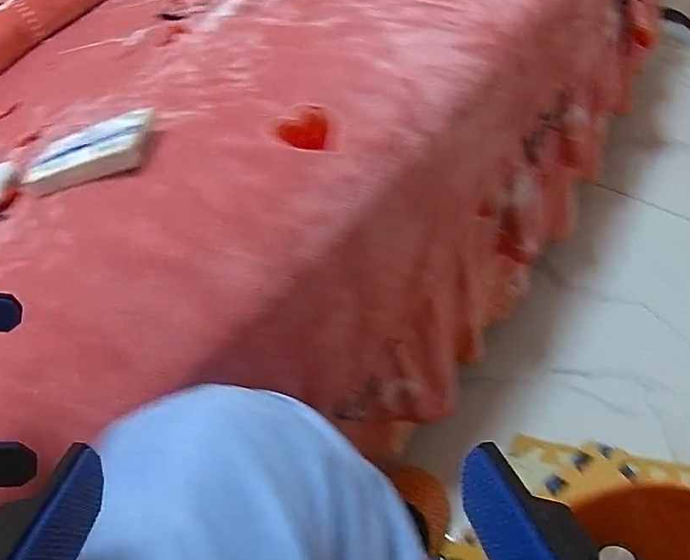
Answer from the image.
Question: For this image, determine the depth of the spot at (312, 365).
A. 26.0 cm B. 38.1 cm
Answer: B

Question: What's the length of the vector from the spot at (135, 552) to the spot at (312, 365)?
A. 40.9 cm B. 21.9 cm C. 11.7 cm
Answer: B

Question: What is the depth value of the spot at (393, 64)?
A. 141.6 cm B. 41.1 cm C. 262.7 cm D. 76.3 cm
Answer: B

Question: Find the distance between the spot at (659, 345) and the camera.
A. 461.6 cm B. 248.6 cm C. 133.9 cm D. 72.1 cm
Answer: D

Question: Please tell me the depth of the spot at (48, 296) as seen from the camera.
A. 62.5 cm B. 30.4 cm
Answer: B

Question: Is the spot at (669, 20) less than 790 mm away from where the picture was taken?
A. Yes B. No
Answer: B

